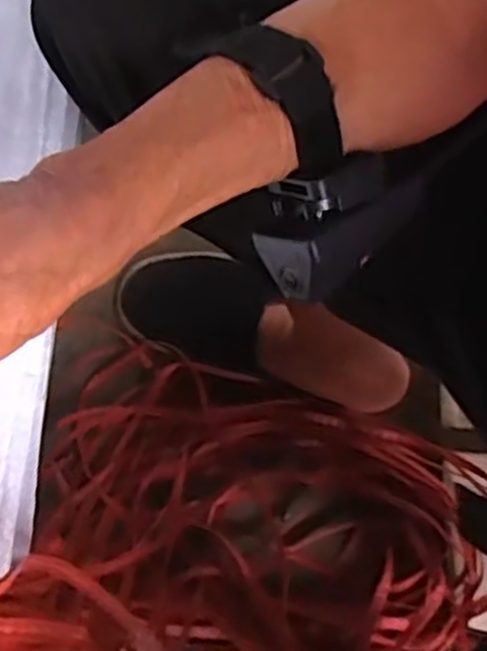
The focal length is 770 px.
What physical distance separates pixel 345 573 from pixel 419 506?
79 mm

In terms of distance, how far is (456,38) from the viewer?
0.988 feet

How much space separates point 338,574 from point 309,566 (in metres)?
0.021

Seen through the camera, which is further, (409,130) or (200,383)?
(200,383)

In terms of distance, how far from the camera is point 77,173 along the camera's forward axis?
0.260 metres

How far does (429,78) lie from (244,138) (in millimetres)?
85

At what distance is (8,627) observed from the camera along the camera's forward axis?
0.283 meters

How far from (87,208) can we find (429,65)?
0.492 feet

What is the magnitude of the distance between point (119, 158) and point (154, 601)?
1.387 feet

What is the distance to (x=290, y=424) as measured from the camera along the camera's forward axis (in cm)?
64.5

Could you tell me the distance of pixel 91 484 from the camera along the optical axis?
603mm

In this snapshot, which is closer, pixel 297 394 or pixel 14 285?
pixel 14 285

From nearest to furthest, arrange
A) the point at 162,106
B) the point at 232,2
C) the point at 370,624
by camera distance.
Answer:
1. the point at 162,106
2. the point at 232,2
3. the point at 370,624

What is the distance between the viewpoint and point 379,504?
0.646m

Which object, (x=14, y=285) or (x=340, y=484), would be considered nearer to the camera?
(x=14, y=285)

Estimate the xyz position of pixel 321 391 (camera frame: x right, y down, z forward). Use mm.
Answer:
(57, 47, 631)

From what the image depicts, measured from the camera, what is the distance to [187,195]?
273 mm

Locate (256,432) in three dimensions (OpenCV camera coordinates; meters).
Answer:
(0.007, 0.080, 0.642)

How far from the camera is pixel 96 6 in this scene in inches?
12.31

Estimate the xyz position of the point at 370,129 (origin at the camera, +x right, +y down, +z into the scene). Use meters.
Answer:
(0.051, -0.079, 0.306)

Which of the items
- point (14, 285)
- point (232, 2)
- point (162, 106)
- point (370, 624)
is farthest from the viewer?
point (370, 624)

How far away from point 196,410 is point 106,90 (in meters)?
0.347

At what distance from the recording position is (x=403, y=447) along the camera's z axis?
650mm
